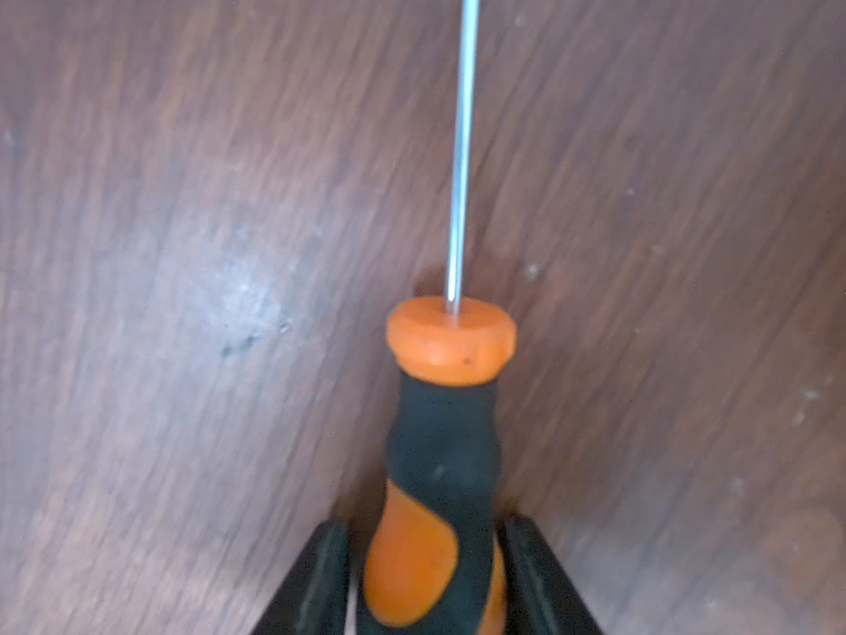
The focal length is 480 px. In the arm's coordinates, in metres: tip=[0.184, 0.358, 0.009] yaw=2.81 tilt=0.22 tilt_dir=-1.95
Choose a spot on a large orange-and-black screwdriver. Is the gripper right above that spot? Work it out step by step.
Large orange-and-black screwdriver: pixel (433, 586)
Spot straight below the gripper: (431, 551)
Offset right in the picture ≈ 0.000 m
Offset up in the picture ≈ 0.010 m, after correcting for the viewing angle (in raw pixels, the point is below the landing spot)
Picture right, in the arm's axes = (cos(yaw), sin(yaw)) = (cos(2.81), sin(2.81)) = (-0.946, 0.326)
Picture up, in the arm's axes = (-sin(yaw), cos(yaw)) = (-0.326, -0.946)
Move = offset right · picture right + offset up · picture up = 0.000 · (-0.946, 0.326) + 0.010 · (-0.326, -0.946) = (-0.003, -0.009) m
Target = tip + move = (0.184, 0.358) + (-0.003, -0.009) = (0.181, 0.349) m
Length of the move = √((-0.003)² + (-0.009)²) = 0.009 m
Lined up (within 0.02 m)? 0.009 < 0.02, so yes
